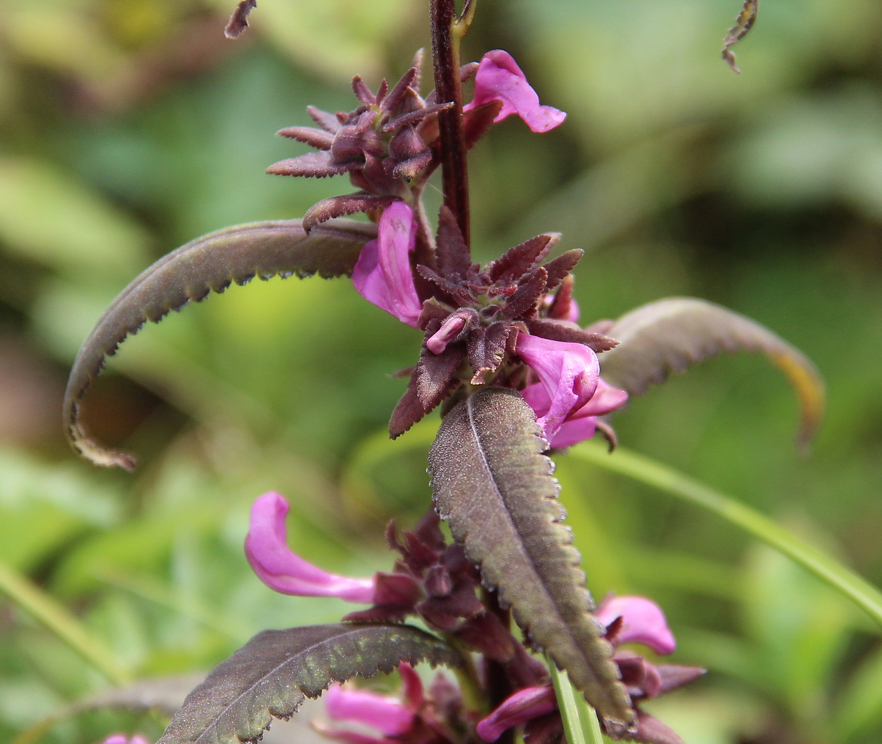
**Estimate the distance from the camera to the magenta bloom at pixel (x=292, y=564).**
15.1 cm

